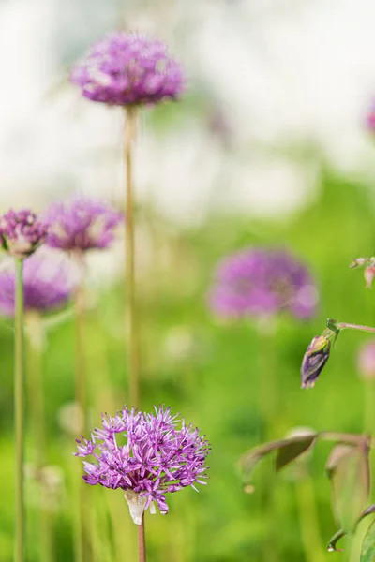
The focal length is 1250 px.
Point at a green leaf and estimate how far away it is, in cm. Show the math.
Location: (349, 481)
Opposite edges: (348, 529), (350, 447)
Span in pixels = sqrt((350 - 348)^2 + (529 - 447)^2) = 82 px
Physical span: about 4.9 cm
Distance = focal length * physical span / span in pixels = 1250 * 4.9 / 82 = 74.7 cm
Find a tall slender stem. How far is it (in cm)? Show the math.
Location: (130, 261)
Opposite edges: (130, 107), (133, 405)
Span in pixels = sqrt((133 - 130)^2 + (405 - 107)^2) = 298 px
Physical span: about 21.3 cm
Distance = focal length * physical span / span in pixels = 1250 * 21.3 / 298 = 89.3 cm
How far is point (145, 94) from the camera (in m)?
0.86
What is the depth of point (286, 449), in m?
0.76
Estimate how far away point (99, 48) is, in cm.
88.0
